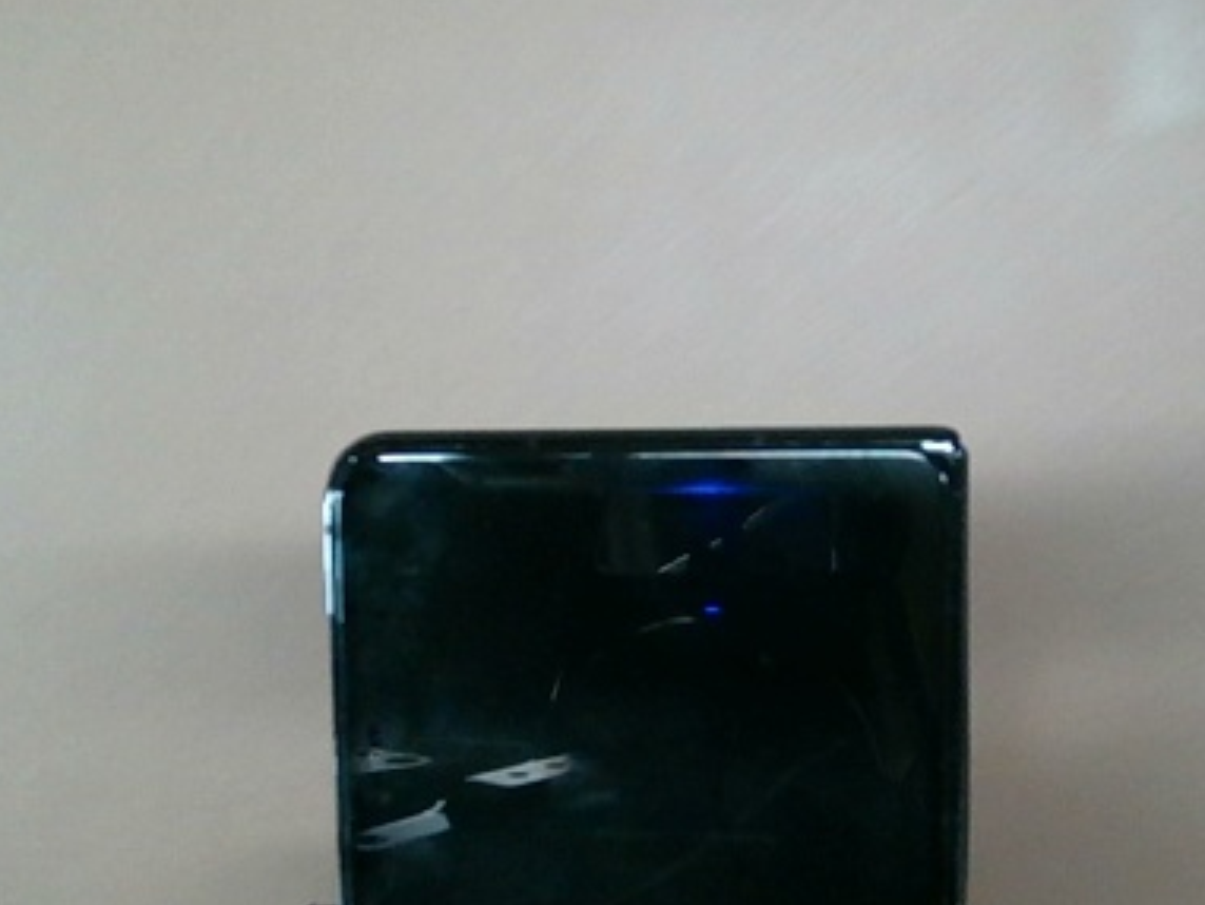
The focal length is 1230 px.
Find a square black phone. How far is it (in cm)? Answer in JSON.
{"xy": [649, 669], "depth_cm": 13.2}
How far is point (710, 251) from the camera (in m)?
0.218
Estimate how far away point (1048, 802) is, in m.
0.223
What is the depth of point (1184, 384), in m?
0.214
